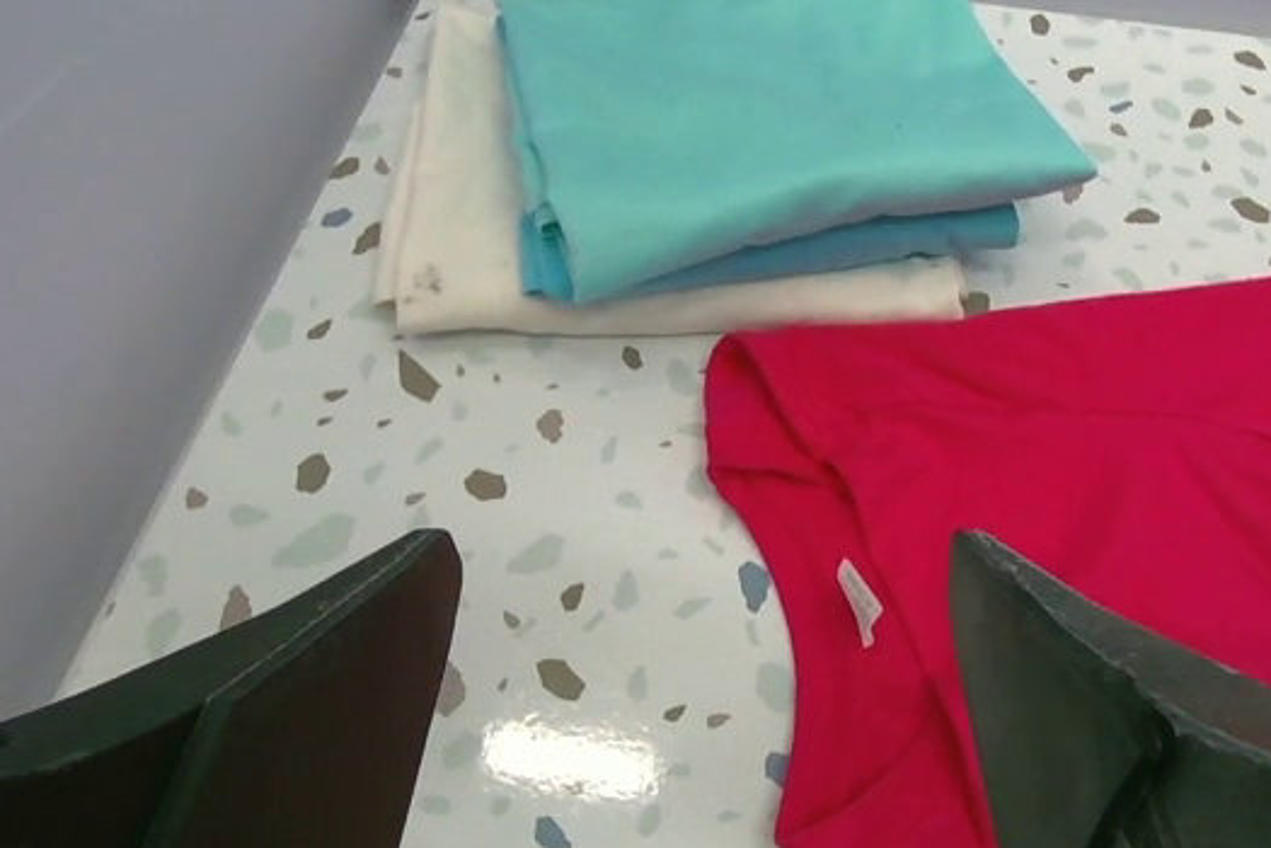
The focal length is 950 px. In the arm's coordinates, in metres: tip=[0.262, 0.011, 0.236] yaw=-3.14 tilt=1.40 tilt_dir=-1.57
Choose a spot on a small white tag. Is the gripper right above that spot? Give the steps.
Small white tag: pixel (867, 606)
Where the gripper would land: (716, 796)
Error right in the picture ≈ 0.054 m
Error up in the picture ≈ 0.060 m
Picture right, in the arm's axes = (cos(yaw), sin(yaw)) = (cos(-3.14), sin(-3.14)) = (-1.000, -0.002)
Picture up, in the arm's axes = (-sin(yaw), cos(yaw)) = (0.002, -1.000)
Move = error right * picture right + error up * picture up = 0.054 * (-1.000, -0.002) + 0.060 * (0.002, -1.000) = (-0.054, -0.060) m
New position = tip + move = (0.262, 0.011) + (-0.054, -0.060) = (0.208, -0.049) m
Length of the move = sqrt((-0.054)^2 + (-0.060)^2) = 0.081 m
Lined up (within 0.02 m)? 0.081 >= 0.02, so no
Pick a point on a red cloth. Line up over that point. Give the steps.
Red cloth: pixel (1264, 461)
Where the gripper would land: (716, 796)
Error right in the picture ≈ 0.240 m
Error up in the picture ≈ 0.137 m
Picture right, in the arm's axes = (cos(yaw), sin(yaw)) = (cos(-3.14), sin(-3.14)) = (-1.000, -0.002)
Picture up, in the arm's axes = (-sin(yaw), cos(yaw)) = (0.002, -1.000)
Move = error right * picture right + error up * picture up = 0.240 * (-1.000, -0.002) + 0.137 * (0.002, -1.000) = (-0.240, -0.137) m
New position = tip + move = (0.262, 0.011) + (-0.240, -0.137) = (0.022, -0.126) m
Length of the move = sqrt((-0.240)^2 + (-0.137)^2) = 0.276 m
Lined up to begin with (within 0.02 m)? 0.276 >= 0.02, so no
